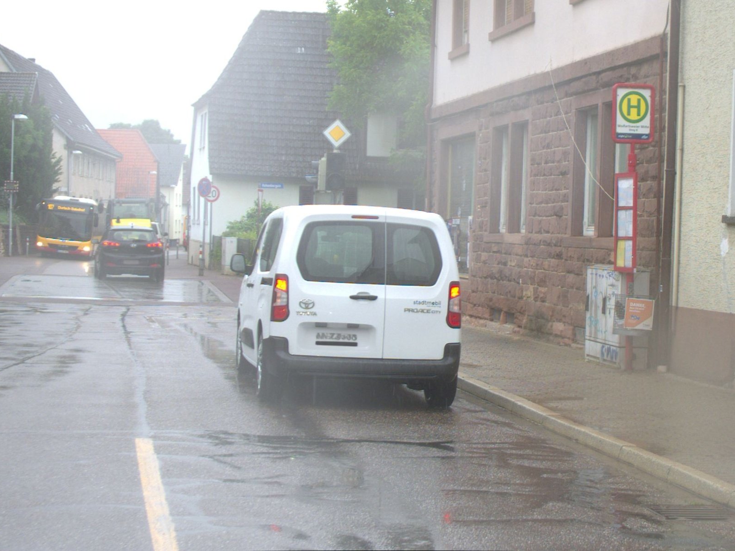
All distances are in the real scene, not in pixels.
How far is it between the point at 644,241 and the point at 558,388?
81.4 inches

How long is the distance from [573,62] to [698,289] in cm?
565

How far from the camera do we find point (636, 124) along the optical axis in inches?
661

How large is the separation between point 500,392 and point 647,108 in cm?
371

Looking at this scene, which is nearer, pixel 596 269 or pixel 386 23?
pixel 596 269

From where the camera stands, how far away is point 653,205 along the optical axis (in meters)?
17.8

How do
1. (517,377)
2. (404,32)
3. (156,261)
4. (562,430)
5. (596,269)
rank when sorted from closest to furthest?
(562,430), (517,377), (596,269), (156,261), (404,32)

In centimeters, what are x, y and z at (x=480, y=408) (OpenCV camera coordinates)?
(105, 123, 1457)

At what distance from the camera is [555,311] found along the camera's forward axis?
21.3m

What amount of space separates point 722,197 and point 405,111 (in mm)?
40661

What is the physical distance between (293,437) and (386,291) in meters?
1.48

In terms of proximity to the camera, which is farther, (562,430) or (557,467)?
(562,430)

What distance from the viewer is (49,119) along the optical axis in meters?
79.7

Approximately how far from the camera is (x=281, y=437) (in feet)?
43.5

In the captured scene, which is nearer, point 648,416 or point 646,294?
point 648,416

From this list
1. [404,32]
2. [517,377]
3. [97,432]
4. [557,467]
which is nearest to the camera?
[557,467]

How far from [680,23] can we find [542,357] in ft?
14.8

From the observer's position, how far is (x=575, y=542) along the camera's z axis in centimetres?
803

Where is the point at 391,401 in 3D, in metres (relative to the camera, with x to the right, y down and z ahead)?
(0.21, 1.09, 13.71)

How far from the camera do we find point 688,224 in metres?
16.4

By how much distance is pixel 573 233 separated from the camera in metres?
20.8

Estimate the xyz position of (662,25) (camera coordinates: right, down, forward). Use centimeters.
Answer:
(332, -280, 1767)

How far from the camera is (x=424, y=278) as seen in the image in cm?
1370
